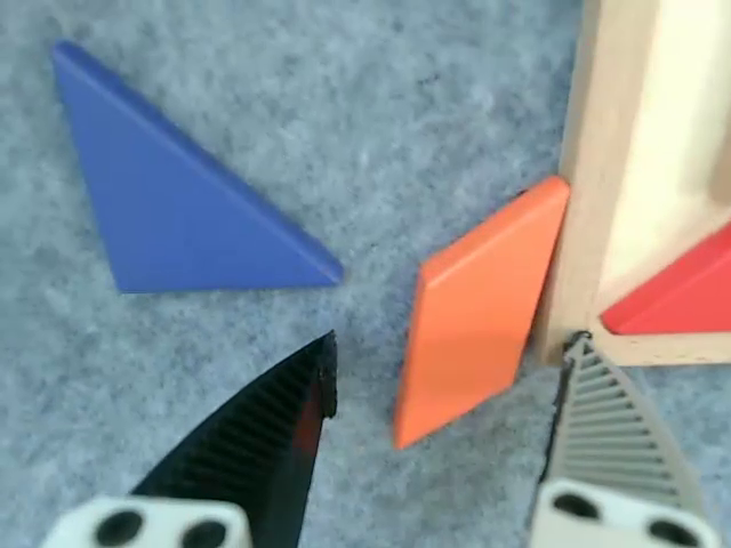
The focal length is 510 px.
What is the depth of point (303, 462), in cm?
10.3
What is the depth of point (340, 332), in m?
0.124
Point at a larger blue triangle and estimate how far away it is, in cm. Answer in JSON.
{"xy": [173, 194], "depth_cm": 9.5}
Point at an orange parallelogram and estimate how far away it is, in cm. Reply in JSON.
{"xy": [480, 309], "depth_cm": 11.1}
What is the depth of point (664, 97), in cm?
9.9
